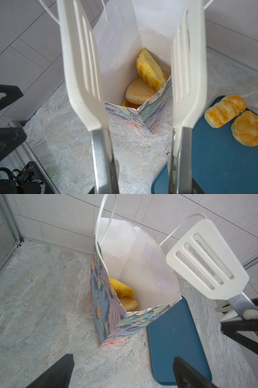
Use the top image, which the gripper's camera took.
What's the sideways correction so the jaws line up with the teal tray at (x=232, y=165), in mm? 256 mm right
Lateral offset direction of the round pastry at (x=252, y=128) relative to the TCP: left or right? Right
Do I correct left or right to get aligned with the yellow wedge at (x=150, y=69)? Right
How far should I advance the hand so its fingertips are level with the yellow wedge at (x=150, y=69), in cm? 25.2 cm
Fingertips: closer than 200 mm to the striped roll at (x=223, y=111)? No
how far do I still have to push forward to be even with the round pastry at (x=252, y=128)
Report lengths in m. 0.177 m
